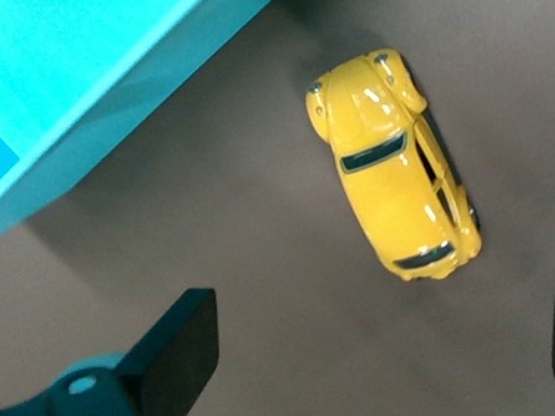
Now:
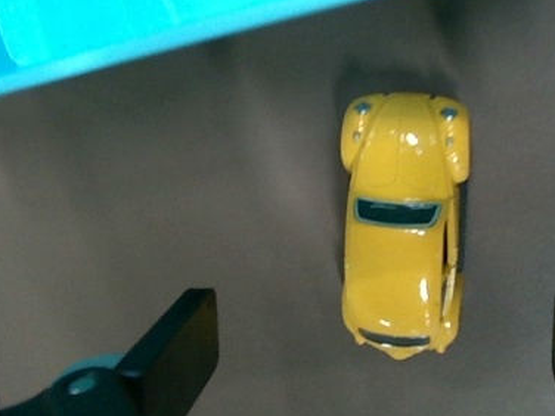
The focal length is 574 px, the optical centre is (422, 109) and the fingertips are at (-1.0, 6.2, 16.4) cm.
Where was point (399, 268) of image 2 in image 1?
[396, 195]
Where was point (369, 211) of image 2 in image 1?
[354, 162]
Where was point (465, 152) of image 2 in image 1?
[408, 83]
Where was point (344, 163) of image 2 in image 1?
[321, 136]
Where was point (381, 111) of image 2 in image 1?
[329, 82]
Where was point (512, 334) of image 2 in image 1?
[531, 218]
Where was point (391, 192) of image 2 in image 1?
[364, 140]
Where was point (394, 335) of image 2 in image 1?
[423, 252]
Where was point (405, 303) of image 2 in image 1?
[419, 225]
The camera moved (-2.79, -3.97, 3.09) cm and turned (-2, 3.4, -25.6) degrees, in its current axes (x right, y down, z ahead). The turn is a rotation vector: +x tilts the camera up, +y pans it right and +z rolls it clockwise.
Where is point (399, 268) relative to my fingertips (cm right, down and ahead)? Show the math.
In image 1: (396, 195)
Lens distortion: small
With the camera's turn undone = (396, 195) rotated by (2, -3.4, 25.6) degrees = (333, 149)
Parallax in y = 149 - 268 = -119 px
Pixels from centre = 149 - 109 = 40 px
Depth = (focal length · move down - pixels from centre · move ahead) / parallax = (574 · (-3.97) - 40 · 3.09) / (-119) = (-2278.78 - 123.6) / (-119) = -2402.38 / (-119) = 20.2 cm
Right of the camera = (x - centre x) · depth / focal length = (399 - 422) · 20.2 / 574 = -0.8 cm
Down from the camera = (y - centre y) · depth / focal length = (268 - 109) · 20.2 / 574 = 5.6 cm
Offset = (right, down, depth) - fingertips = (-0.8, 5.6, 20.2) - (-1.0, 6.2, 16.4) = (0.2, -0.6, 3.8) cm
Between the fingers? no
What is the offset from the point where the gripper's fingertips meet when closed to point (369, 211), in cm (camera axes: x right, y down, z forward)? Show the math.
In image 1: (354, 162)
Lens distortion: small
With the camera's turn undone = (354, 162) rotated by (2, -3.4, 25.6) degrees = (308, 101)
Parallax in y = 101 - 211 = -110 px
Pixels from centre = 101 - 109 = -8 px
Depth = (focal length · move down - pixels from centre · move ahead) / parallax = (574 · (-3.97) - (-8) · 3.09) / (-110) = (-2278.78 - (-24.72)) / (-110) = -2254.06 / (-110) = 20.5 cm
Right of the camera = (x - centre x) · depth / focal length = (369 - 422) · 20.5 / 574 = -1.9 cm
Down from the camera = (y - centre y) · depth / focal length = (211 - 109) · 20.5 / 574 = 3.6 cm
Offset = (right, down, depth) - fingertips = (-1.9, 3.6, 20.5) - (-1.0, 6.2, 16.4) = (-0.9, -2.6, 4.1) cm
Between the fingers? no
